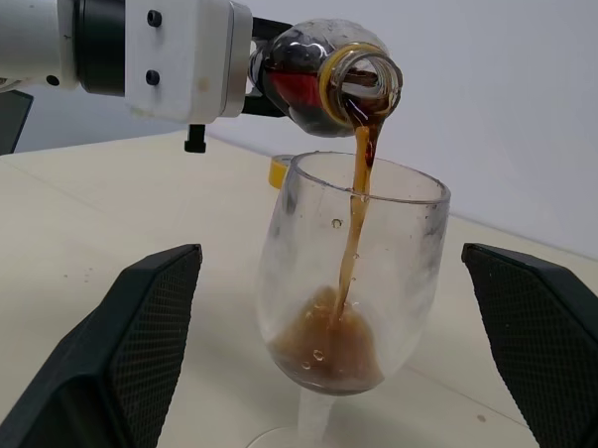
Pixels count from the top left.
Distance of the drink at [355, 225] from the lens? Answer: The depth is 14.2 centimetres.
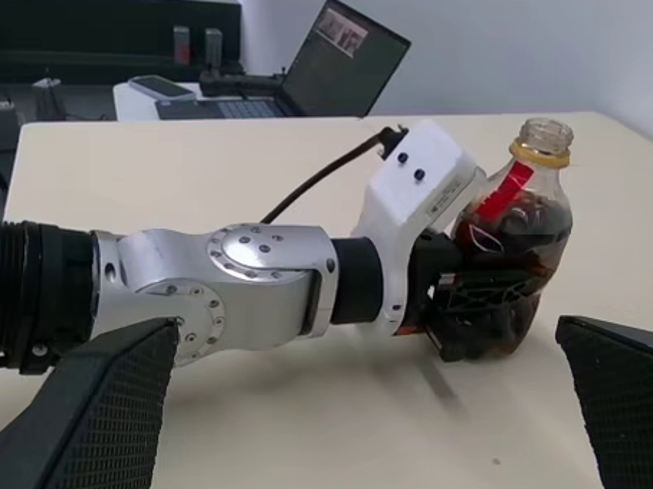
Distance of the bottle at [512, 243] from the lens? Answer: The depth is 30.4 centimetres.
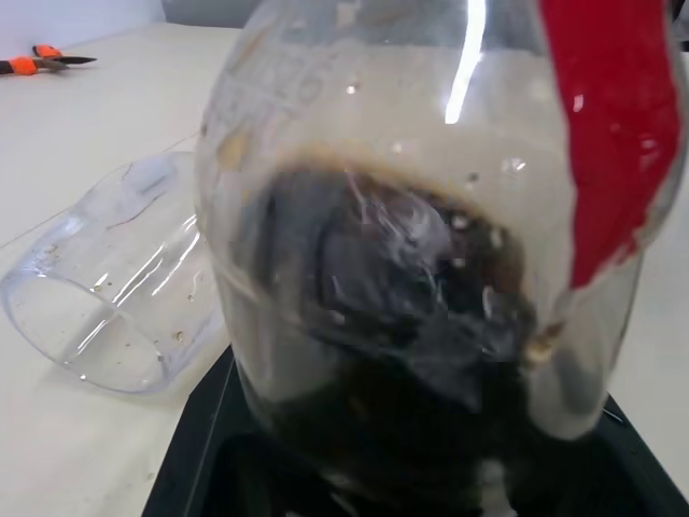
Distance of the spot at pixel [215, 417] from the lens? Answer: The depth is 6.4 centimetres.
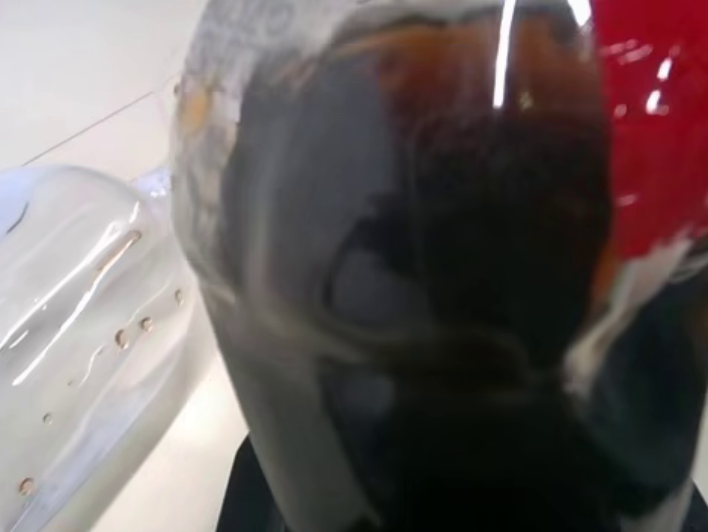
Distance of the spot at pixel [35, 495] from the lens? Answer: The depth is 15.4 centimetres.
